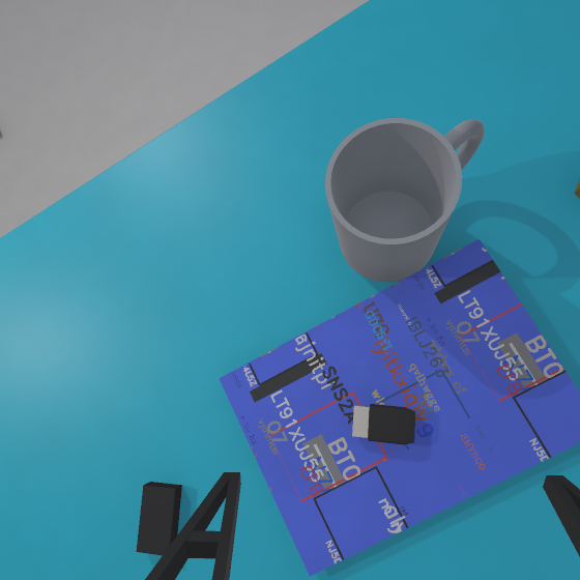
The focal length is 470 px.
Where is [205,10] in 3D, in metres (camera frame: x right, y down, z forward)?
(-0.239, -0.790, 1.323)

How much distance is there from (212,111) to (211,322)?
173 millimetres

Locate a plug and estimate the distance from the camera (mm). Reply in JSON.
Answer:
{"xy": [384, 424], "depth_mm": 293}

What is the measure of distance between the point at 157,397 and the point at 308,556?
0.15 metres

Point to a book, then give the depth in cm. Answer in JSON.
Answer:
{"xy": [424, 365], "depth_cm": 30.8}

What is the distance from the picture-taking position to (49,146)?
133.5 centimetres

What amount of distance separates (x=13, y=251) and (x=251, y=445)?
258mm

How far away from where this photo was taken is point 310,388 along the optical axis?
31.8cm

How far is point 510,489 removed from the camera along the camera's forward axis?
29.6 cm

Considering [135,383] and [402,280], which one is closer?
[402,280]

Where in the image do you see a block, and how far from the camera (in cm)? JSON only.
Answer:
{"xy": [158, 517], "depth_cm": 31.9}

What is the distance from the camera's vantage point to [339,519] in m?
0.30

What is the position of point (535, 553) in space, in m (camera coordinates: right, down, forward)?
(0.151, 0.162, 0.287)

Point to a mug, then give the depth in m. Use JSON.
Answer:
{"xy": [397, 193], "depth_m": 0.338}

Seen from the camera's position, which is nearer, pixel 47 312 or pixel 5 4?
pixel 47 312

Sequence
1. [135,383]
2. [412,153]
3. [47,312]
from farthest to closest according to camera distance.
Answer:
1. [47,312]
2. [135,383]
3. [412,153]

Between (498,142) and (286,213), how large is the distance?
0.16 meters

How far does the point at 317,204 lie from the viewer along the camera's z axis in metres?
0.35

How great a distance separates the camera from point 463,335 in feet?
1.01

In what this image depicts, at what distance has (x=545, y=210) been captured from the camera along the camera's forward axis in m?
0.32

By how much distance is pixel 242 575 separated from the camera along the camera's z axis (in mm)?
315
